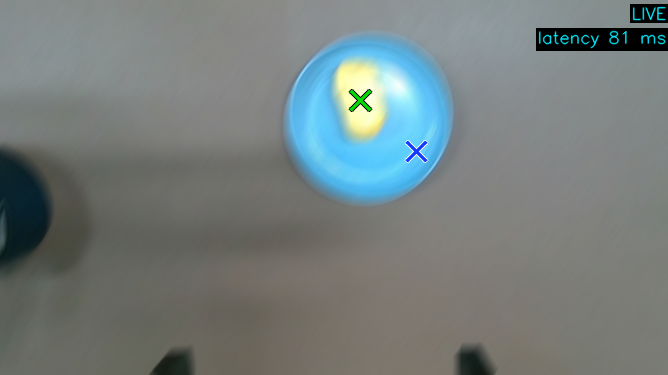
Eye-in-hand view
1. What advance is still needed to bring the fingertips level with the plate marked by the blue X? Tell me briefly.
16.1 in from the fingertips.
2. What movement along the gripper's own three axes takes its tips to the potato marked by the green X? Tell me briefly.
0.8 in right, 4.9 in up and 14.2 in forward.
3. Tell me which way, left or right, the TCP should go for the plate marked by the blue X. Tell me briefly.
Right, that's it.
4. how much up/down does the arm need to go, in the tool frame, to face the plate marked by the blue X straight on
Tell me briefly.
A correction of 2.6 in up.
